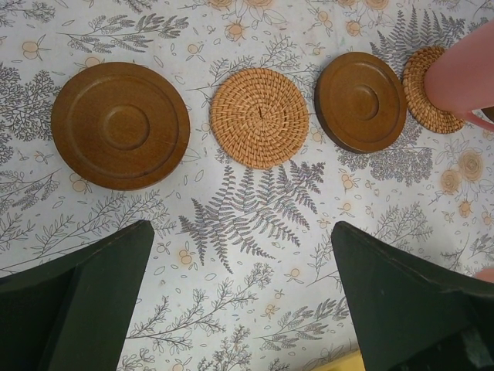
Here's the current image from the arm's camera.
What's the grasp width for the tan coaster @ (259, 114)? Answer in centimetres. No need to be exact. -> Somewhere near 9 centimetres.
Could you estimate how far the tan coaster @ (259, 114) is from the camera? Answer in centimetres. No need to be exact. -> 29 centimetres, roughly.
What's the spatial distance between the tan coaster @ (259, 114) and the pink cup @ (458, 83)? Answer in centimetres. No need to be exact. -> ~21 centimetres
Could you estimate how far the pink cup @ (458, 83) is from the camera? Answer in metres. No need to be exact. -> Maybe 0.30 metres.
